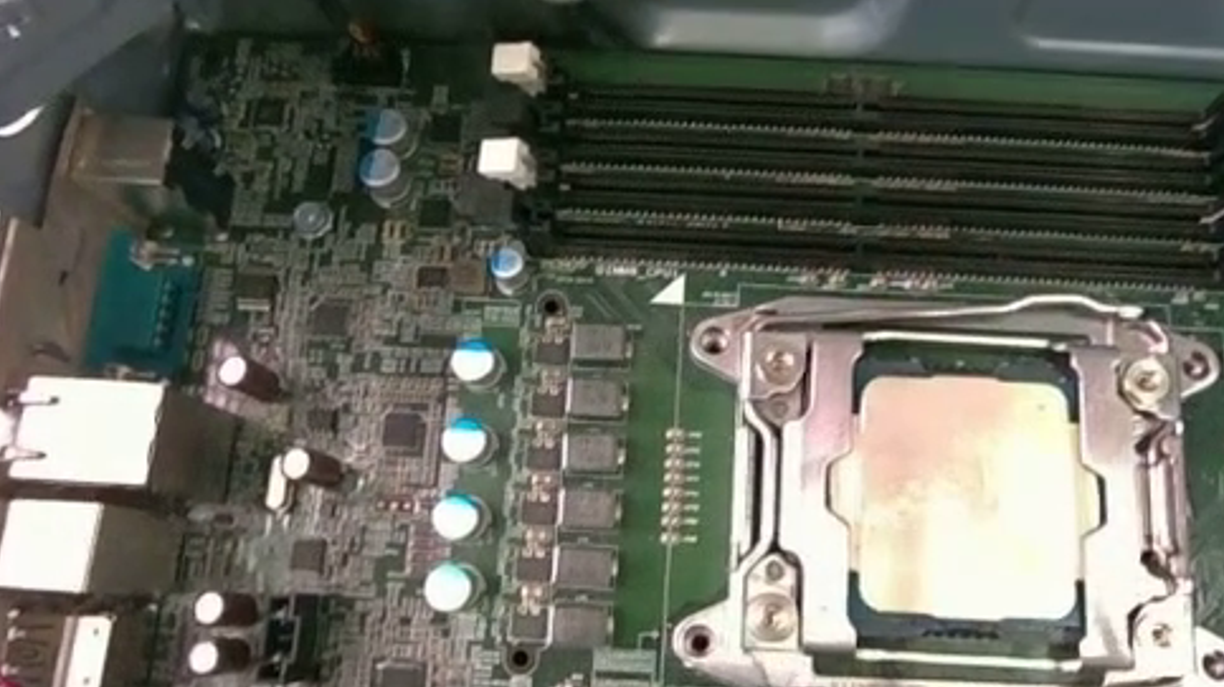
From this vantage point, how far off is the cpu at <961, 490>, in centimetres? Maybe 18.1 cm.
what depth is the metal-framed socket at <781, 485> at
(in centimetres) Close to 18.4 cm.
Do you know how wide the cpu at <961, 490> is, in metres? About 0.047 m.
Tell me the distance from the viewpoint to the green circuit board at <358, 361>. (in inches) Looks like 7.6 in.
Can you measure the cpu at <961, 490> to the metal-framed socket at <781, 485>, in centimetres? I'd say 3.2 cm.
